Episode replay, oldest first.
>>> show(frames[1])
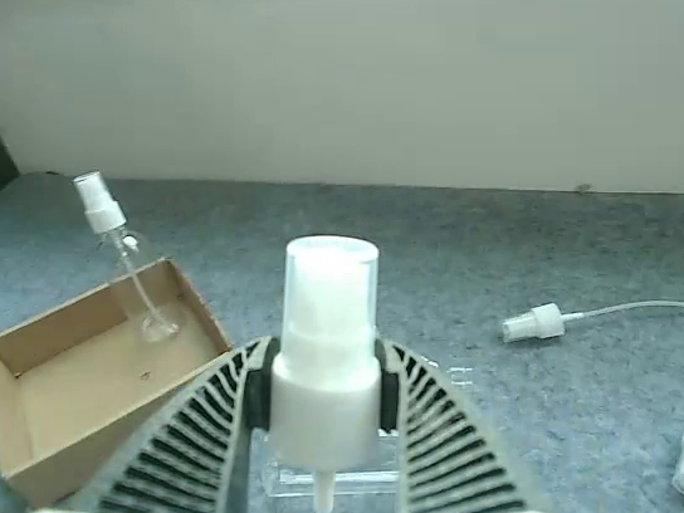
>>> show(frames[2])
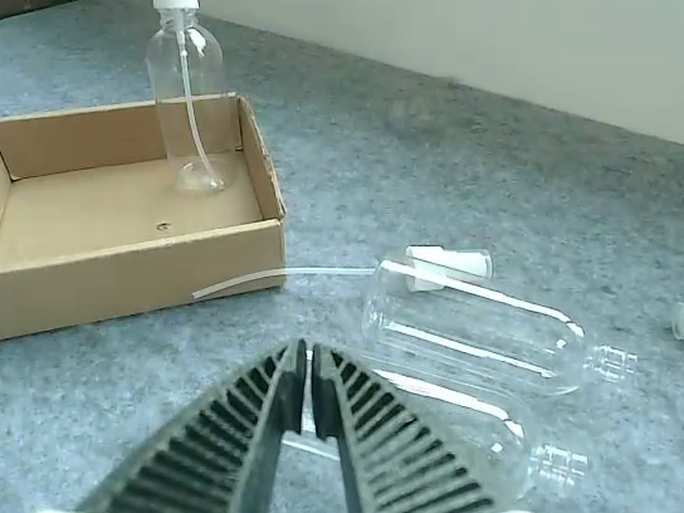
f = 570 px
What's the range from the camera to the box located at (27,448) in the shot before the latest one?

About 15.6 inches.

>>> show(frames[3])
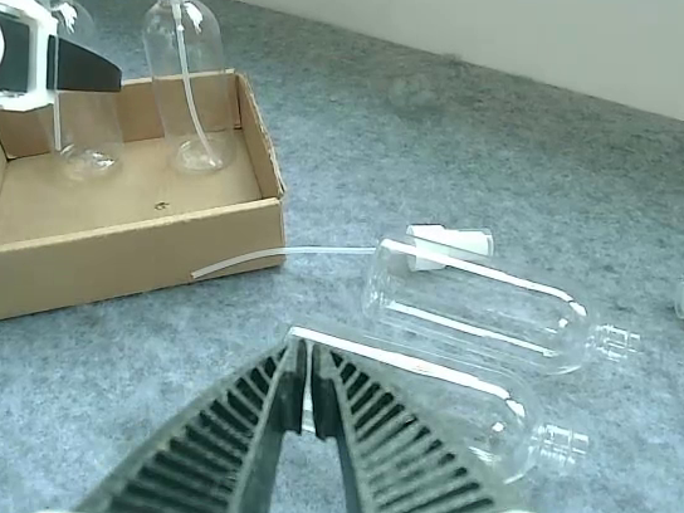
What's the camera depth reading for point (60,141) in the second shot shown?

About 14.0 inches.

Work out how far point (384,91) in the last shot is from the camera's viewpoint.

About 16.9 inches.

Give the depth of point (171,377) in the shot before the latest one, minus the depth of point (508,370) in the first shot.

-5.4 inches.

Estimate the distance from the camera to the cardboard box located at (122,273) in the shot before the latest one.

About 10.0 inches.

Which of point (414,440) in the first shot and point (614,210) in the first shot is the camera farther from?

Point (614,210) in the first shot.

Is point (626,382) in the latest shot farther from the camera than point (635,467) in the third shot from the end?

No.

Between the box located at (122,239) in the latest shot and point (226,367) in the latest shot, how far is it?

About 2.8 inches.

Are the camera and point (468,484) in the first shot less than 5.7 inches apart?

Yes.

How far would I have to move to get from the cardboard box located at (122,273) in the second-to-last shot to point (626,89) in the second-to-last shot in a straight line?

About 14.3 inches.

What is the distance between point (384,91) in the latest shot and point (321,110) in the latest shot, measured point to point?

About 2.2 inches.

